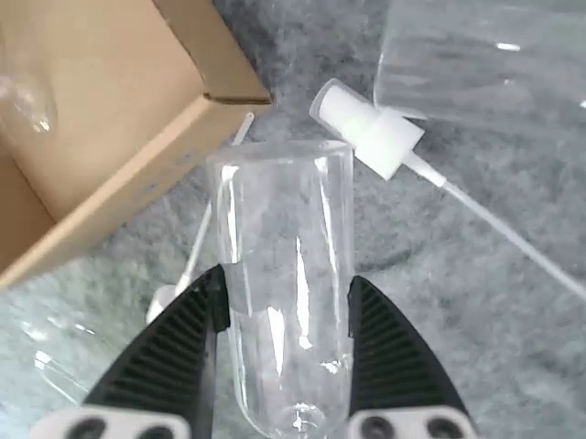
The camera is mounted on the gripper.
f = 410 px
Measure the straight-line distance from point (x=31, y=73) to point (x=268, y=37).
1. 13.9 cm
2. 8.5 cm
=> 1
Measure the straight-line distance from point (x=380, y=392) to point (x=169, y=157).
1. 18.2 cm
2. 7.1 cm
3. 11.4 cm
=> 3
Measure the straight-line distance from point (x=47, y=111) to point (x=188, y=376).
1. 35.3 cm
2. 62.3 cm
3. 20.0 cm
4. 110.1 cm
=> 3
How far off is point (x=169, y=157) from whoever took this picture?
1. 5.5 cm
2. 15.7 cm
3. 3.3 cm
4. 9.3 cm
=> 2
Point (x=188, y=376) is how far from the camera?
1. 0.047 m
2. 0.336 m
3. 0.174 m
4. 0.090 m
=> 4
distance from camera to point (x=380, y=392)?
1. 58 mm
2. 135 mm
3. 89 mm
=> 3
